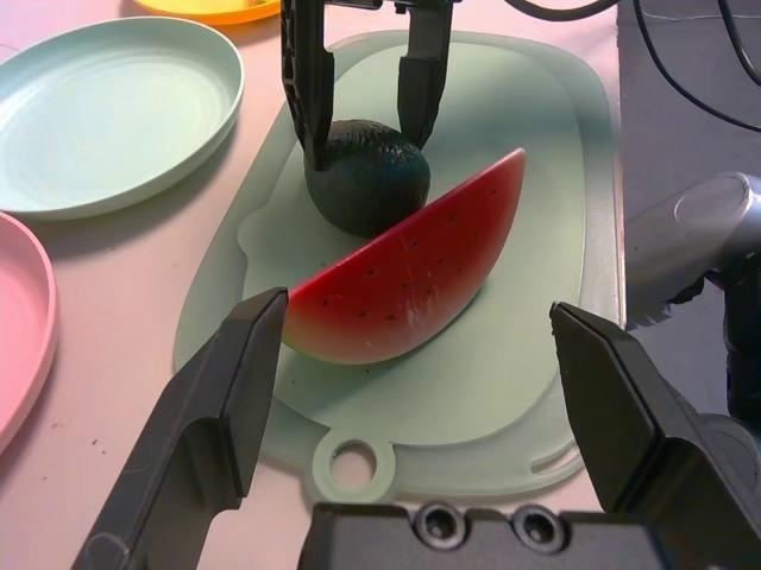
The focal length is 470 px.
1. Sanity check: how long is the red watermelon wedge really (mm)?
107 millimetres
2. Tell me the distance from the camera to the red watermelon wedge. Answer in mm.
181 millimetres
3. Distance of the dark green avocado from the lens (mm)?
229 millimetres
